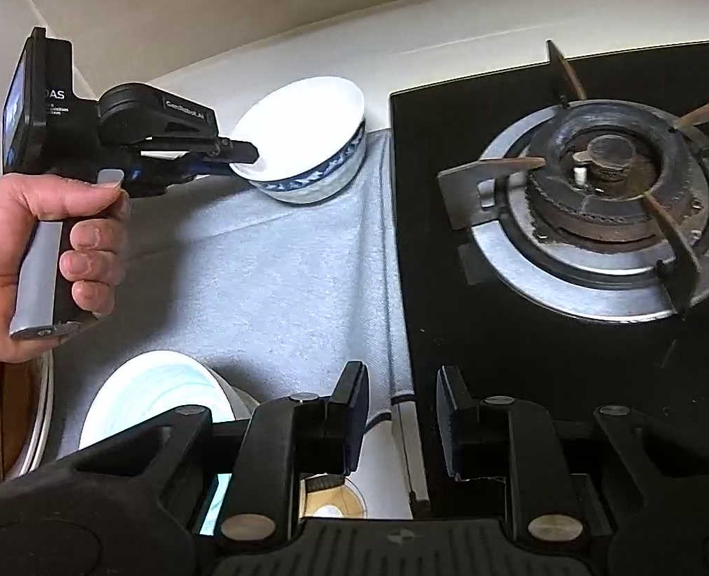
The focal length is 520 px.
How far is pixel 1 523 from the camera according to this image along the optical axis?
51 millimetres

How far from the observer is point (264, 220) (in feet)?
1.448

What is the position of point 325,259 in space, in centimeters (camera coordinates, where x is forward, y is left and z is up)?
(39.4, 2.2, 2.1)

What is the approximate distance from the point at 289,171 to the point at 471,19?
282 millimetres

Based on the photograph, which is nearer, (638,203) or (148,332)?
(638,203)

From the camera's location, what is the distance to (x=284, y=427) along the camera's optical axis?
0.088 meters

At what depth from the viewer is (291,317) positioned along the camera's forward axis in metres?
0.376

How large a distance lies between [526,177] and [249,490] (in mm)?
336

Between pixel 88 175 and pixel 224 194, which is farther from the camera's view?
pixel 224 194

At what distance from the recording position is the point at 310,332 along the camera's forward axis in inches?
14.32

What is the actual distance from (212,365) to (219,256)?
102 mm

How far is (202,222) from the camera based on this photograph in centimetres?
46.6

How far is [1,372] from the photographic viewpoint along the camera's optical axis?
42.6cm

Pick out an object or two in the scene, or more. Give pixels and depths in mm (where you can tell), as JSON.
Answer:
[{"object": "white ceramic bowl", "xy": [308, 136], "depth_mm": 441}, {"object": "grey woven mat", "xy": [284, 275], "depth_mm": 399}, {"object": "swirled turquoise bowl", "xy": [151, 397]}, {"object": "brown-centred plate", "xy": [1, 429], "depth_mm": 393}]

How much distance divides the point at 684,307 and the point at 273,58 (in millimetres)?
481

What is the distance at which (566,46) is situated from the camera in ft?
1.483

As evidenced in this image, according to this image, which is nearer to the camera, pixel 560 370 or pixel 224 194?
pixel 560 370

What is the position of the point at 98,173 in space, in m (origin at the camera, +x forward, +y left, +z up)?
(0.312, 0.173, 0.073)
